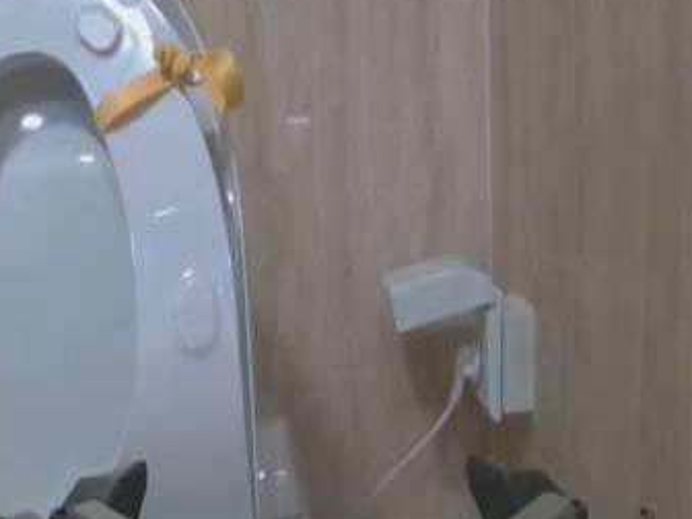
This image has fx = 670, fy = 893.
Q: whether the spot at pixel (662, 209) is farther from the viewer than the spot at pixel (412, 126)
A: No
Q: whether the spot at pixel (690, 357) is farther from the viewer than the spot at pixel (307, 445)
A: No
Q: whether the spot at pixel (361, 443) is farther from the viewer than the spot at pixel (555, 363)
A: Yes
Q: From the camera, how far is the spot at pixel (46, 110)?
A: Approximately 22.2 in.
